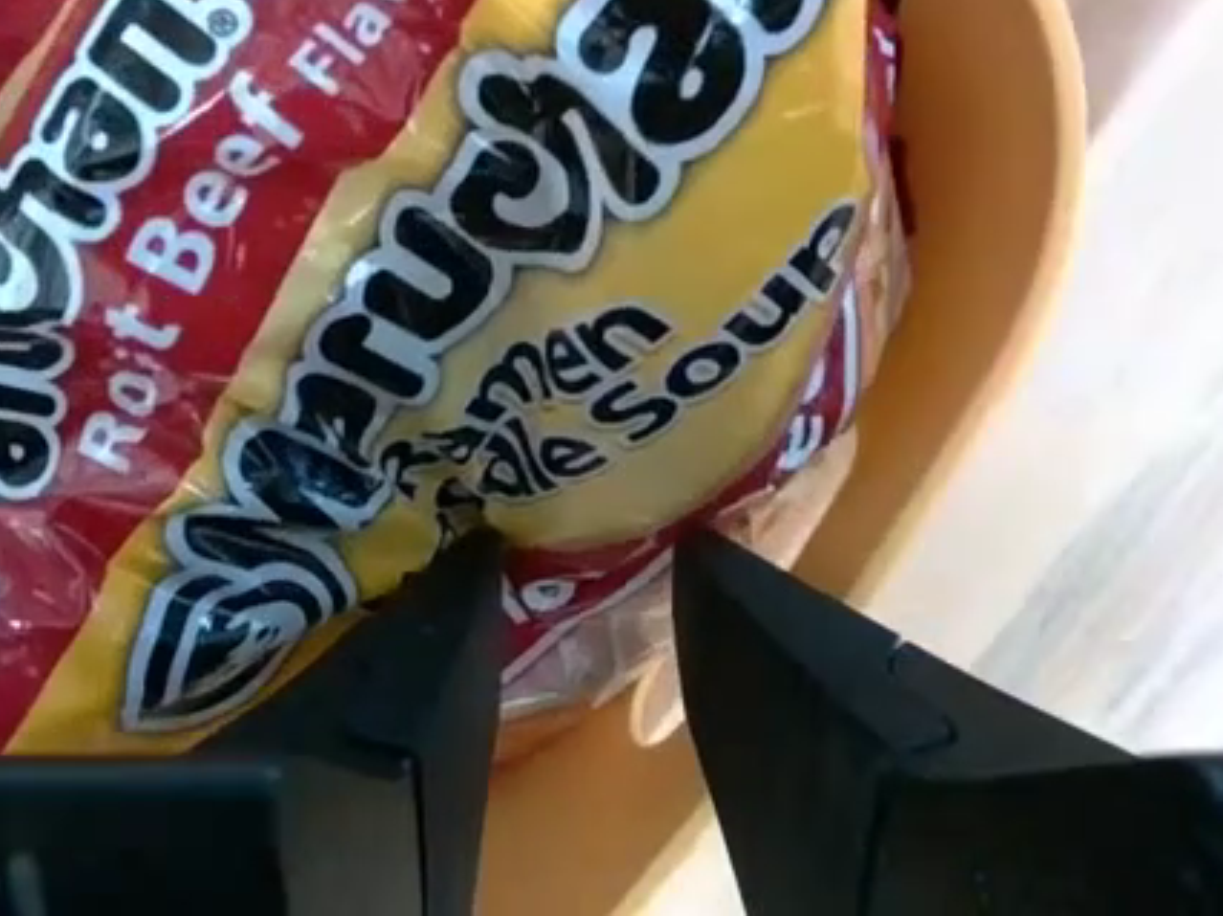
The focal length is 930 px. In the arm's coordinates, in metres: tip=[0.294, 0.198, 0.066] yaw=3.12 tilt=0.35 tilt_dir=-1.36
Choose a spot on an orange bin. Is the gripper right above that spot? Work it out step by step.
Orange bin: pixel (991, 259)
Spot straight below the gripper: (581, 569)
Offset right in the image ≈ 0.045 m
Offset up in the image ≈ 0.036 m
Image right, in the arm's axes = (cos(yaw), sin(yaw)) = (cos(3.12), sin(3.12)) = (-1.000, 0.022)
Image up, in the arm's axes = (-sin(yaw), cos(yaw)) = (-0.022, -1.000)
Move = offset right × image right + offset up × image up = 0.045 × (-1.000, 0.022) + 0.036 × (-0.022, -1.000) = (-0.046, -0.035) m
Target = tip + move = (0.294, 0.198) + (-0.046, -0.035) = (0.248, 0.163) m
Length of the move = √((-0.046)² + (-0.035)²) = 0.058 m
Lined up (within 0.02 m)? 0.058 ≥ 0.02, so no
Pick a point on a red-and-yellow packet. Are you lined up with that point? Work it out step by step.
Red-and-yellow packet: pixel (518, 346)
Spot straight below the gripper: (581, 569)
Offset right in the image ≈ -0.006 m
Offset up in the image ≈ 0.025 m
Image right, in the arm's axes = (cos(yaw), sin(yaw)) = (cos(3.12), sin(3.12)) = (-1.000, 0.022)
Image up, in the arm's axes = (-sin(yaw), cos(yaw)) = (-0.022, -1.000)
Move = offset right × image right + offset up × image up = -0.006 × (-1.000, 0.022) + 0.025 × (-0.022, -1.000) = (0.005, -0.025) m
Target = tip + move = (0.294, 0.198) + (0.005, -0.025) = (0.299, 0.173) m
Length of the move = √(0.005² + (-0.025)²) = 0.025 m
Lined up (within 0.02 m)? 0.025 ≥ 0.02, so no
